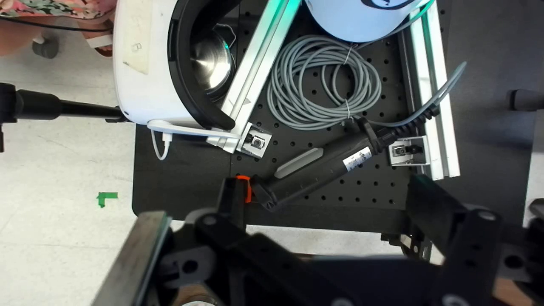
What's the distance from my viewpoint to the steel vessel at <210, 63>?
about 436 millimeters
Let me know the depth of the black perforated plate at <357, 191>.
about 488 millimeters
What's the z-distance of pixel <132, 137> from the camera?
about 1205 millimeters
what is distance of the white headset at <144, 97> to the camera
about 332 millimeters
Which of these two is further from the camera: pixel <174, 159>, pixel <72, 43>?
pixel <72, 43>
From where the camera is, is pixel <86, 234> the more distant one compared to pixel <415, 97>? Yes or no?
yes
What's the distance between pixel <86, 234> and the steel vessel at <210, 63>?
about 1126 millimeters
